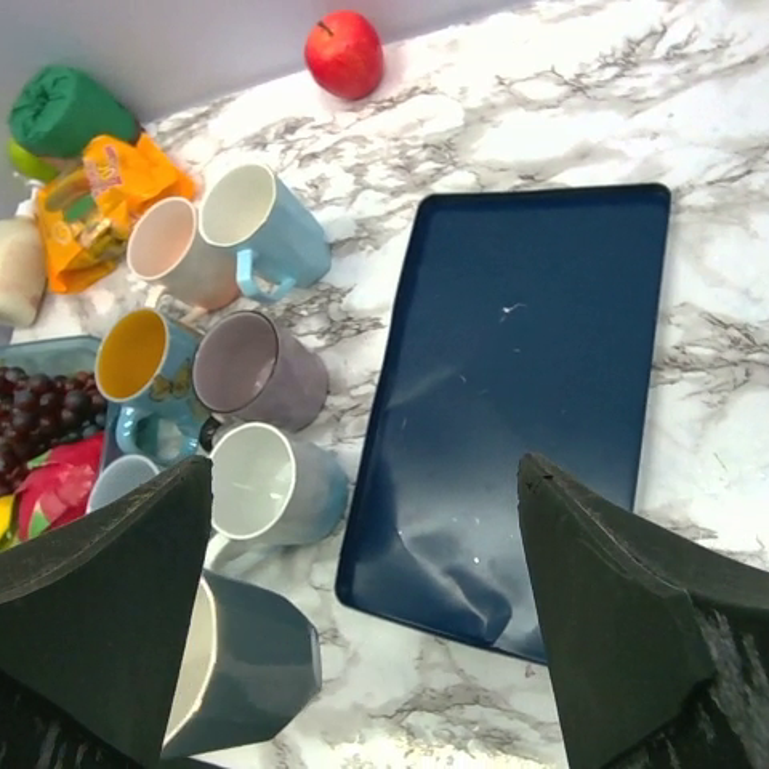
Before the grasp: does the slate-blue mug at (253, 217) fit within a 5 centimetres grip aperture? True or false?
false
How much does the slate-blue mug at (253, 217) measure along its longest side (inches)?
4.7 inches
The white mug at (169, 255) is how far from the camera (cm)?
63.3 centimetres
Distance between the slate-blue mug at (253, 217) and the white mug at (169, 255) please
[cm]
12.2 centimetres
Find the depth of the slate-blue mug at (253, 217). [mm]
567 millimetres
